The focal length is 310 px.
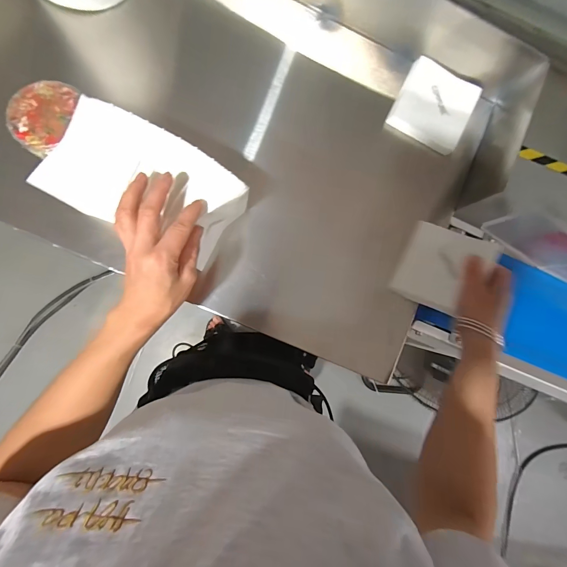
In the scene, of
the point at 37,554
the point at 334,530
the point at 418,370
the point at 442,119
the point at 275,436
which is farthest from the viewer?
the point at 418,370

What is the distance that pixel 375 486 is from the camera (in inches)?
8.99

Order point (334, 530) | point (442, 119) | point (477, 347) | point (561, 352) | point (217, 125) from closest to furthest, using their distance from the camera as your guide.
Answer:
point (334, 530) < point (477, 347) < point (442, 119) < point (561, 352) < point (217, 125)

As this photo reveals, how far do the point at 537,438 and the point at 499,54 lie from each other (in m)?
1.661

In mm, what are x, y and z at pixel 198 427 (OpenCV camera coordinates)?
(-64, 108, 233)

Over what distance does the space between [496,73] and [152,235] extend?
0.574 metres

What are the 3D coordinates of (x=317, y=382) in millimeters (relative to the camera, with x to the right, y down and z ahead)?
(146, 425, 1323)

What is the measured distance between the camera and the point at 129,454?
0.680ft

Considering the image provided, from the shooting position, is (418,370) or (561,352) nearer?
(561,352)

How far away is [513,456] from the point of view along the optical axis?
142.5 centimetres

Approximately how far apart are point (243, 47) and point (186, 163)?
2.645ft

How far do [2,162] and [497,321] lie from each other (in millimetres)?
883

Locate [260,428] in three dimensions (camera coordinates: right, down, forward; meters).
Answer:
(-0.018, 0.114, 0.244)

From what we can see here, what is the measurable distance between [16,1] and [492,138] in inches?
31.26

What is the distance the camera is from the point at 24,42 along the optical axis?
52.7cm

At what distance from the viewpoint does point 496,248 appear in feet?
1.472

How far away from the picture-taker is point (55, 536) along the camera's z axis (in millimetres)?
163

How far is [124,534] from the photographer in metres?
0.168

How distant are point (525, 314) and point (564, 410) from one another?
130.2 centimetres

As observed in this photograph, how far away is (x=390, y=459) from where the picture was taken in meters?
0.757

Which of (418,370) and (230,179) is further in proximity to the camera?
(418,370)

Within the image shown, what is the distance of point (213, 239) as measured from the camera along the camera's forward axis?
43.8 centimetres

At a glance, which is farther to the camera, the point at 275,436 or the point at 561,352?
the point at 561,352
